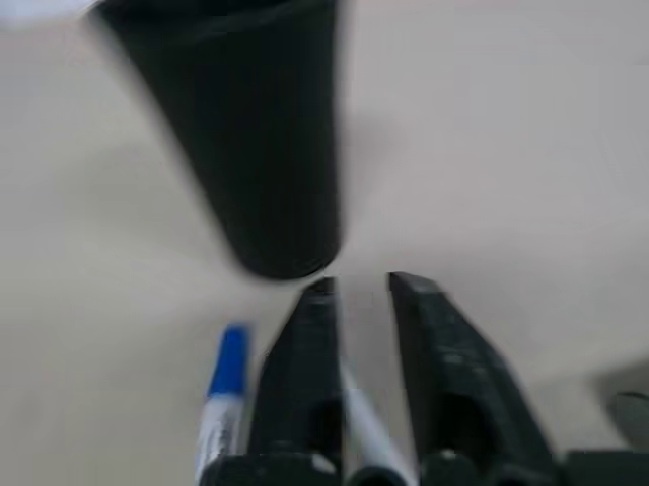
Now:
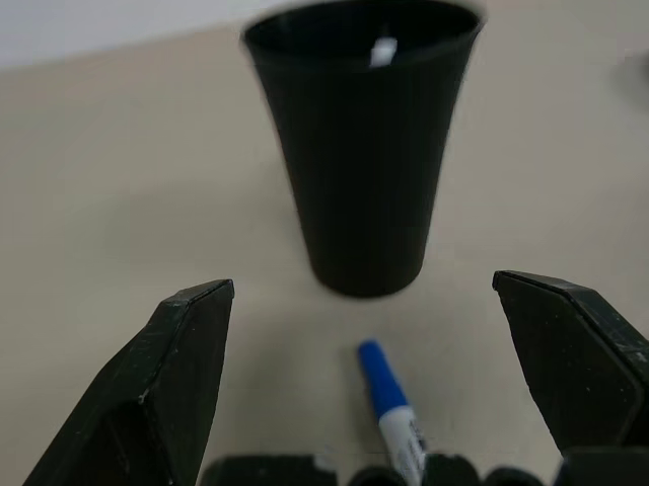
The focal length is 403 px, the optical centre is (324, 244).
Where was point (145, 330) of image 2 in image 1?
on the gripper
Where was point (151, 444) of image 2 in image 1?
on the gripper
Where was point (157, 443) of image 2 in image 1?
on the gripper
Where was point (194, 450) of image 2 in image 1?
on the gripper
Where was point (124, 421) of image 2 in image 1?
on the gripper
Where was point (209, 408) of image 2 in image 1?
on the gripper
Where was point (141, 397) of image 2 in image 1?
on the gripper
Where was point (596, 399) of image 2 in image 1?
on the gripper
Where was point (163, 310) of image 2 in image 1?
on the gripper
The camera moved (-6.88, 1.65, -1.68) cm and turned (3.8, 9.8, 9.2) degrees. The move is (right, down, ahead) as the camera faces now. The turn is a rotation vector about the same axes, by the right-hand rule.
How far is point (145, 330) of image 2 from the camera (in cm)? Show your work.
In image 1: it moves with the camera, so can't triangulate
Estimated depth ≈ 7.0 cm
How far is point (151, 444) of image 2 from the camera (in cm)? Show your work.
In image 1: it moves with the camera, so can't triangulate
Estimated depth ≈ 6.1 cm
